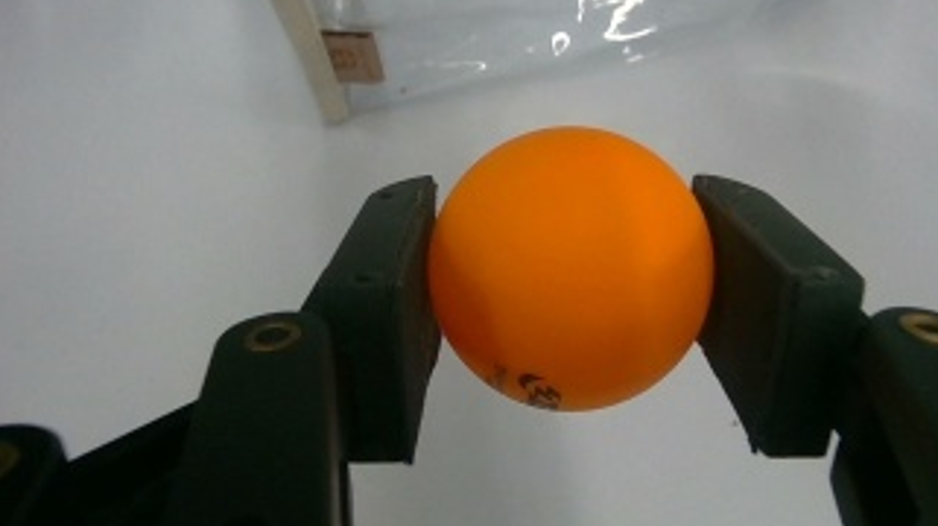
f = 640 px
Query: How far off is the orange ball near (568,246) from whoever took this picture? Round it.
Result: 9 cm, roughly.
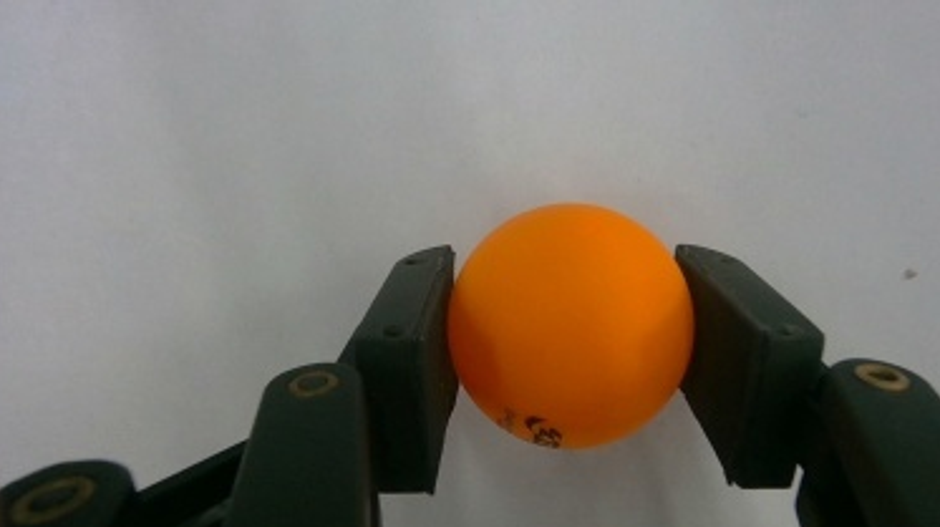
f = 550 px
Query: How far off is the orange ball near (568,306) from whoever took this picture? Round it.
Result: 8 cm, roughly.
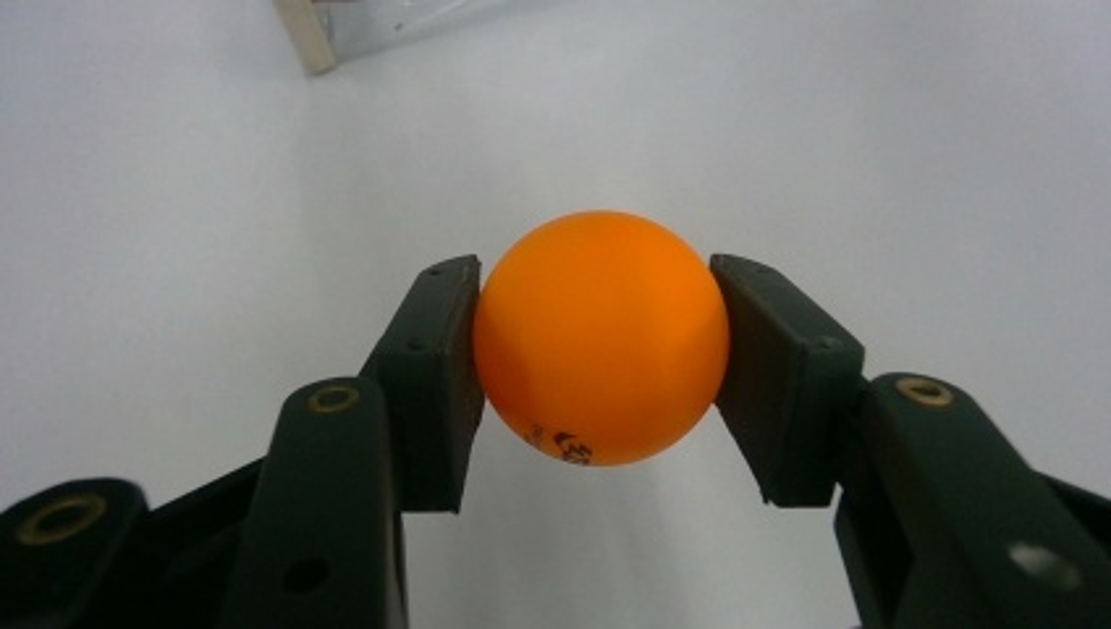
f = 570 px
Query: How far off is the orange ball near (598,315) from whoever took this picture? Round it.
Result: 9 cm, roughly.
